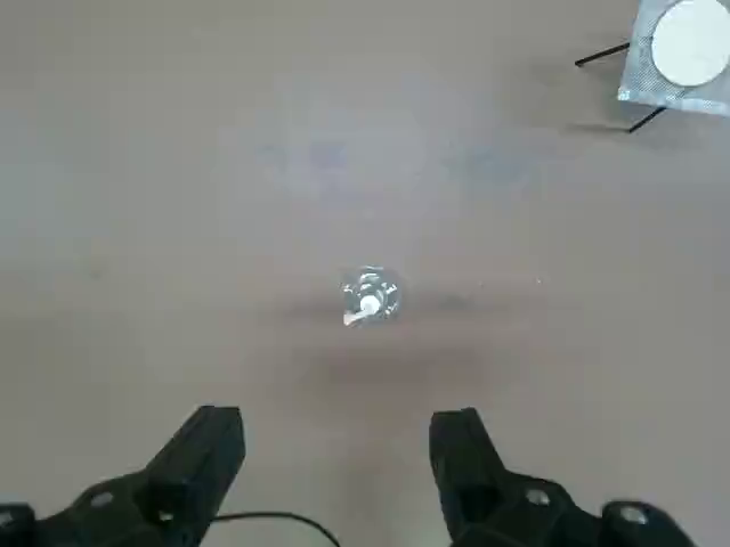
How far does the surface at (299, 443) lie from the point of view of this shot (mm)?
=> I'd say 645 millimetres.
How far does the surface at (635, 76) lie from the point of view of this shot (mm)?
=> I'd say 451 millimetres.
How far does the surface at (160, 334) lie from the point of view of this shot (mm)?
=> I'd say 623 millimetres.
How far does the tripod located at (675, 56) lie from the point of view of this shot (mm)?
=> I'd say 447 millimetres.
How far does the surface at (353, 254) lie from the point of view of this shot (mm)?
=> I'd say 606 millimetres.
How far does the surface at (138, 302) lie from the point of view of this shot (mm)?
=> I'd say 617 millimetres.
